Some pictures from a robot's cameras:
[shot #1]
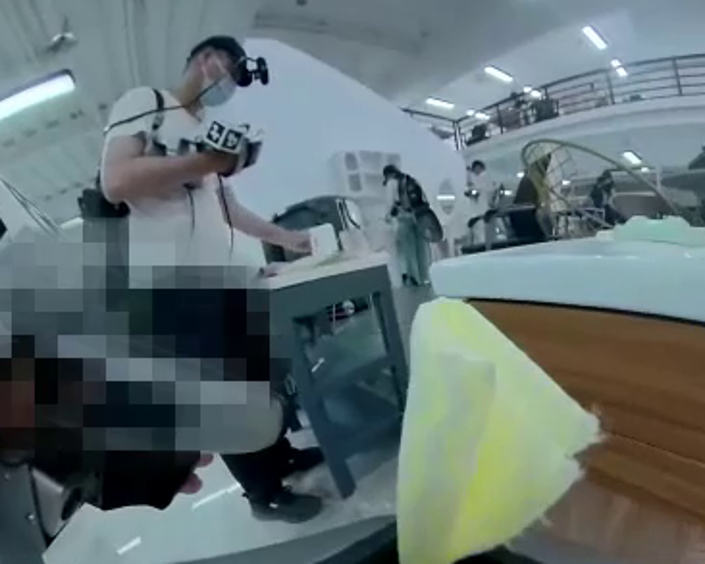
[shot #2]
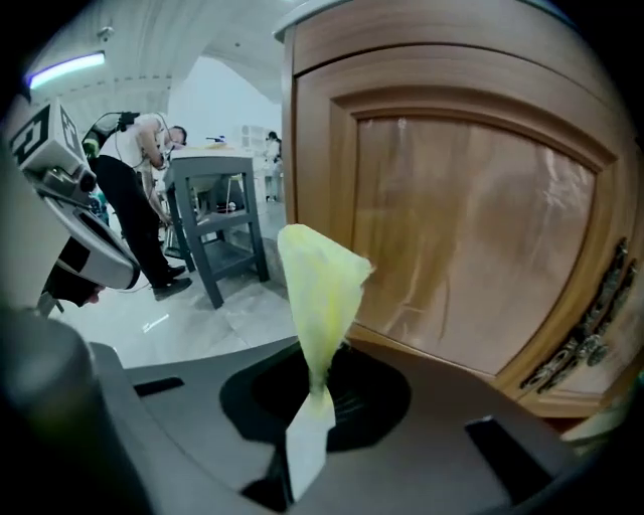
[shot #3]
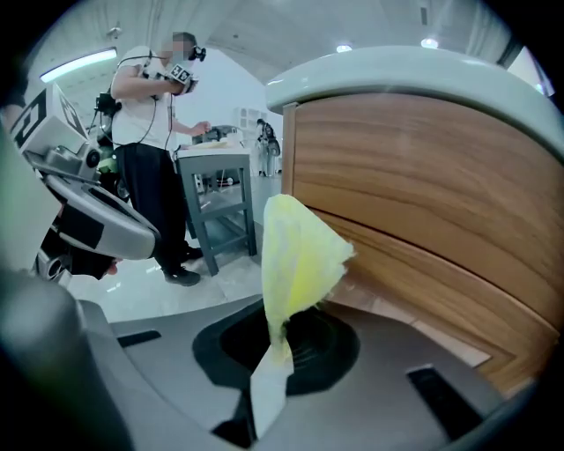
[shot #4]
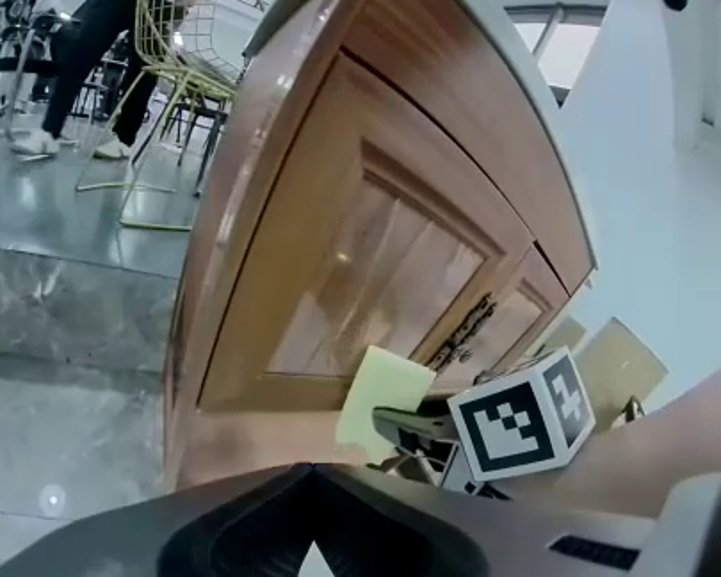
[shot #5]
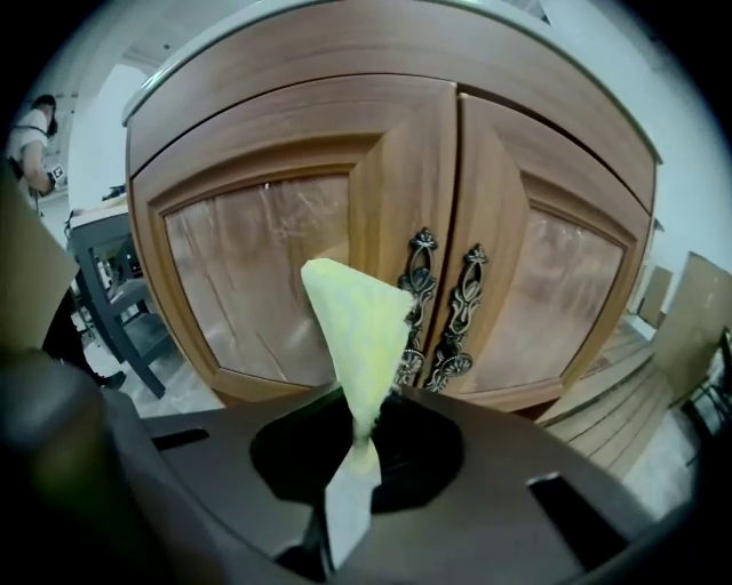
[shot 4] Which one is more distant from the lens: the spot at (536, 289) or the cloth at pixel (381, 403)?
spot at (536, 289)
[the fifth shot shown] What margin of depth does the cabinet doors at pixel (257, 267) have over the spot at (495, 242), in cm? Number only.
2.5
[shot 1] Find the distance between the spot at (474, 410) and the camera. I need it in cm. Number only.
7.2
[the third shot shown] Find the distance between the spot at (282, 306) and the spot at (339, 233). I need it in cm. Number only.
6.1
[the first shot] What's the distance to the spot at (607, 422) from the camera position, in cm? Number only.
10.7
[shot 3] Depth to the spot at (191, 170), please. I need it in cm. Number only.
54.8
